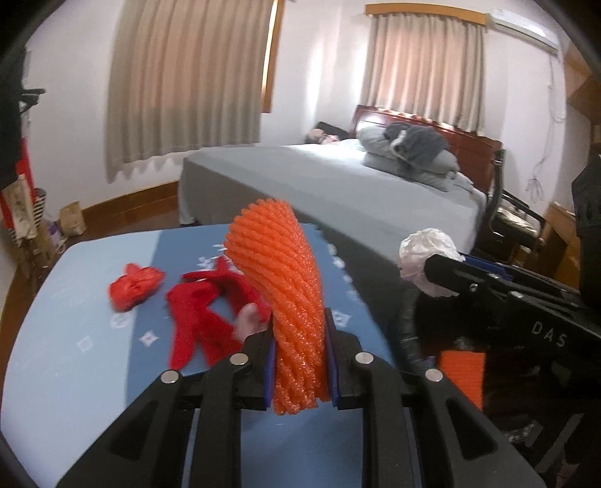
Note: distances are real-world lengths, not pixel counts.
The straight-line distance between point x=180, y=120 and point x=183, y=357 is 200.5 centimetres.
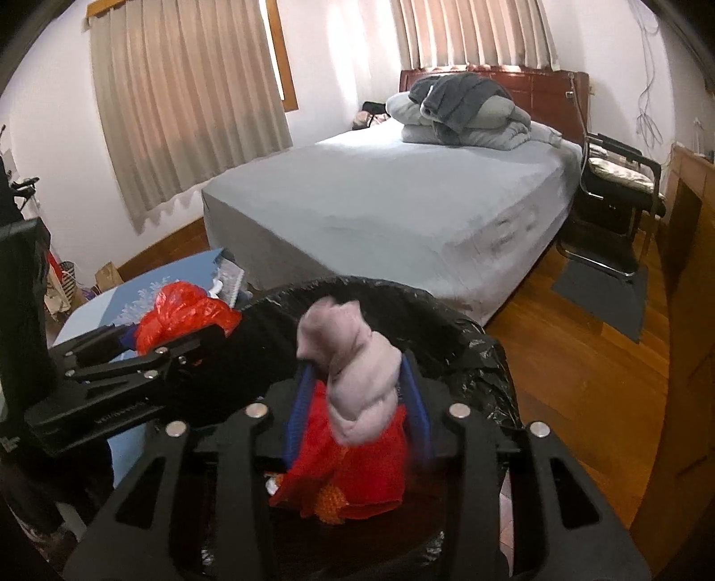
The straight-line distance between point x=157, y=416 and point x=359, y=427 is 8.8 centimetres.
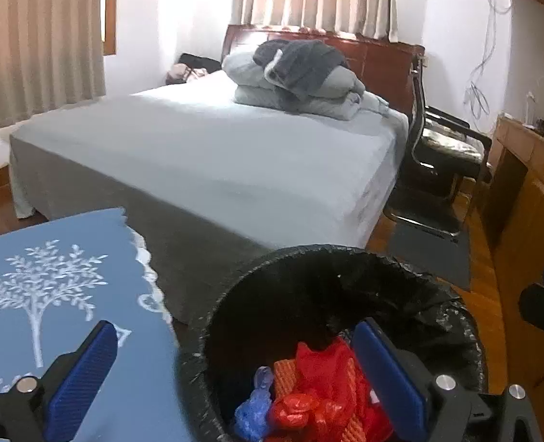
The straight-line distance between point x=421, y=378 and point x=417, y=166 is 156.1 centimetres.
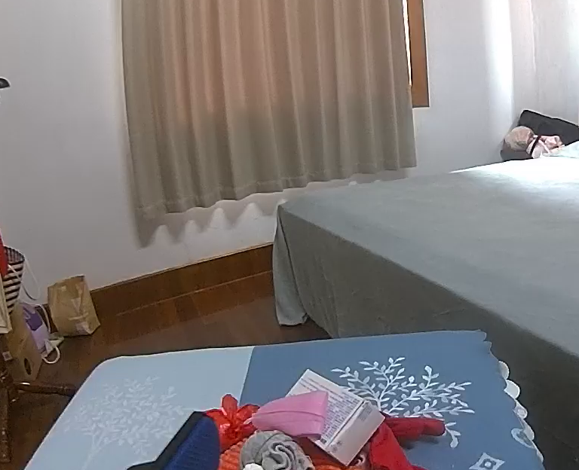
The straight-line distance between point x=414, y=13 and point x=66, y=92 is 192.5 centimetres.
